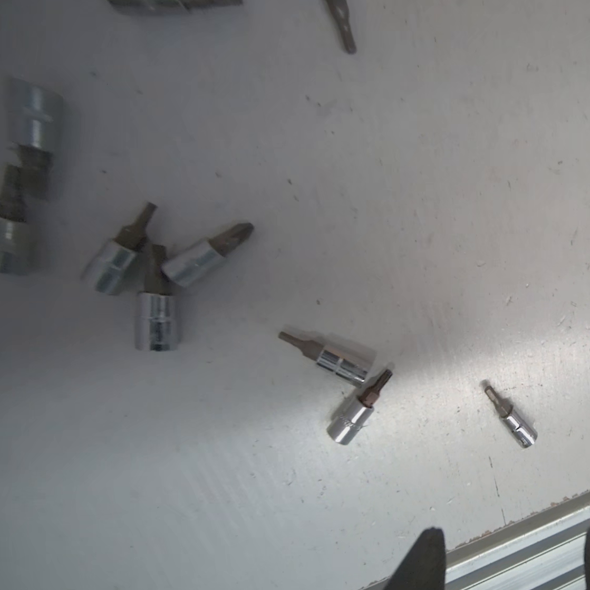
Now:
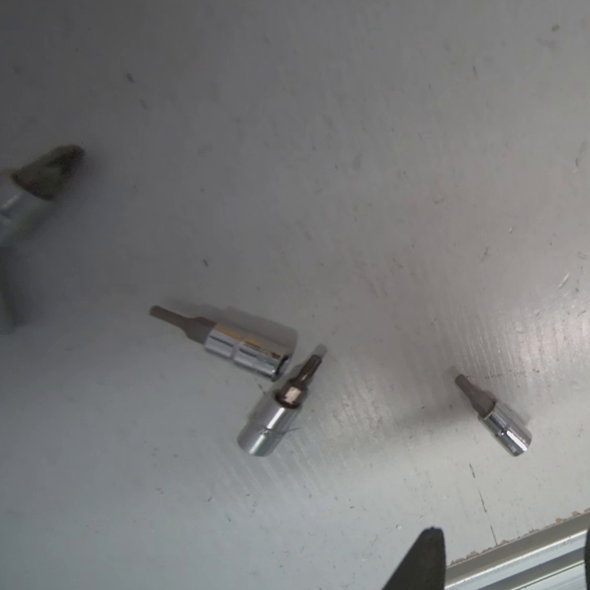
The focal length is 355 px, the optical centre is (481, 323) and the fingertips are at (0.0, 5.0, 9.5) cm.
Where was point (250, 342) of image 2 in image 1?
[346, 360]
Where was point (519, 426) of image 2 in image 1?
[529, 426]
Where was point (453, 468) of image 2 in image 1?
[476, 460]
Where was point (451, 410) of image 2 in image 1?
[479, 413]
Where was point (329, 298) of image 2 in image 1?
[400, 329]
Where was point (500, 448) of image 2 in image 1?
[513, 443]
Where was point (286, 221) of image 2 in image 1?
[377, 275]
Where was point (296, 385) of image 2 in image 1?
[373, 391]
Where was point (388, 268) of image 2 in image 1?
[443, 309]
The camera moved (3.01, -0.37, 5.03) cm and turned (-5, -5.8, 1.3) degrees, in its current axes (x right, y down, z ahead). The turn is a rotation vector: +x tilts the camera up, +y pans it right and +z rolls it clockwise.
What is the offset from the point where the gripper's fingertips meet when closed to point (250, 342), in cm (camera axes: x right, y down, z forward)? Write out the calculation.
Same point in image 1: (346, 360)
Lens distortion: small
With the camera's turn undone = (346, 360) rotated by (5, 5.8, -1.3) degrees = (387, 331)
Shift in x = 387 - 250 = 137 px
Pixels from centre = 387 - 481 = -94 px
Depth = (focal length · move right - pixels from centre · move ahead) / shift = (355 · 3.01 - (-94) · 5.03) / 137 = (1068.55 - (-472.82)) / 137 = 1541.37 / 137 = 11.3 cm
Right of the camera = (x - centre x) · depth / focal length = (250 - 481) · 11.3 / 355 = -7.4 cm
Down from the camera = (y - centre y) · depth / focal length = (342 - 323) · 11.3 / 355 = 0.6 cm
From the fingertips = (right, down, depth) - fingertips = (-7.4, 0.6, 11.3) - (0.0, 5.0, 9.5) = (-7.4, -4.4, 1.8) cm
Between the fingers? no
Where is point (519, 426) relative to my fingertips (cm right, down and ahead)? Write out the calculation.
Same point in image 1: (529, 426)
Lens distortion: small
With the camera's turn undone = (529, 426) rotated by (5, 5.8, -1.3) degrees = (567, 393)
Shift in x = 567 - 519 = 48 px
Pixels from centre = 567 - 481 = 86 px
Depth = (focal length · move right - pixels from centre · move ahead) / shift = (355 · 3.01 - 86 · 5.03) / 48 = (1068.55 - 432.58) / 48 = 635.97 / 48 = 13.2 cm
Right of the camera ≈ 1.4 cm
Down from the camera ≈ 3.6 cm
From the fingertips = (right, down, depth) - fingertips = (1.4, 3.6, 13.2) - (0.0, 5.0, 9.5) = (1.4, -1.4, 3.7) cm
Between the fingers? no
